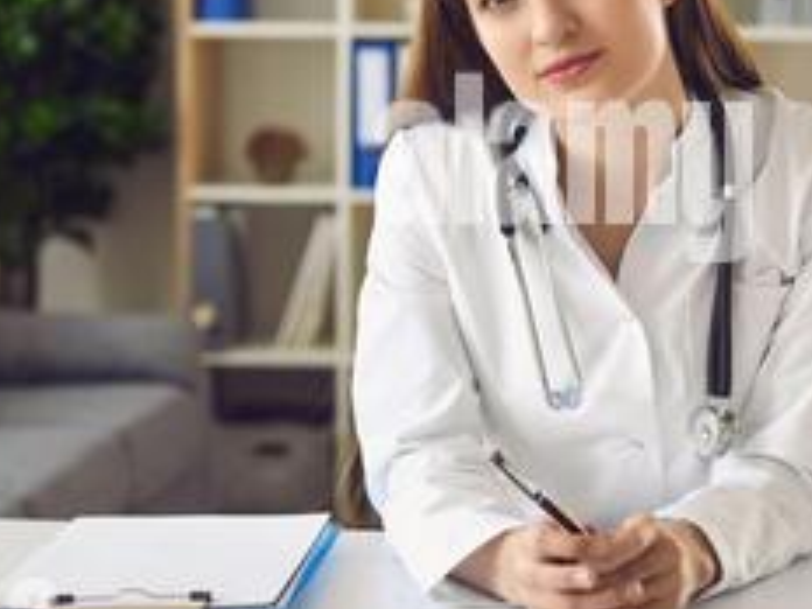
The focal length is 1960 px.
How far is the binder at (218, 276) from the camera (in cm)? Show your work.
Opposite edges: (218, 208), (218, 346)
Physical size across the view ≈ 29.8 cm
Size in pixels = 346 − 208 = 138 px
Distance = focal length × physical size / size in pixels = 1960 × 29.8 / 138 = 423.2 cm
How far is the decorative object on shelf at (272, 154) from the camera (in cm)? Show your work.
Opposite edges: (244, 154), (309, 154)
Physical size across the view ≈ 14.4 cm
Size in pixels = 309 − 244 = 65 px
Distance = focal length × physical size / size in pixels = 1960 × 14.4 / 65 = 434.2 cm
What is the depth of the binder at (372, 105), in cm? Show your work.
Opposite edges: (376, 39), (369, 189)
Physical size across the view ≈ 32.0 cm
Size in pixels = √((376 − 369)² + (189 − 39)²) = 150 px
Distance = focal length × physical size / size in pixels = 1960 × 32.0 / 150 = 418.1 cm
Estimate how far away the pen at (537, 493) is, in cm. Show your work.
Opposite edges: (491, 453), (580, 534)
Physical size across the view ≈ 8.2 cm
Size in pixels = √((580 − 491)² + (534 − 453)²) = 120 px
Distance = focal length × physical size / size in pixels = 1960 × 8.2 / 120 = 133.9 cm
